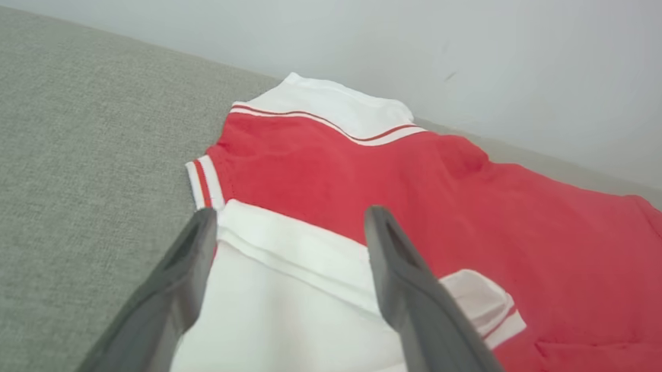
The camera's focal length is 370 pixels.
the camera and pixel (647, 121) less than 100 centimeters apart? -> yes
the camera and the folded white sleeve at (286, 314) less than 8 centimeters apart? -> no
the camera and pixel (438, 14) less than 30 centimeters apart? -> no
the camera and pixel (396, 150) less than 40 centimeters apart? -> yes
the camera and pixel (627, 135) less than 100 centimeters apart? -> yes
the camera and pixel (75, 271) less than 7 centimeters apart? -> no
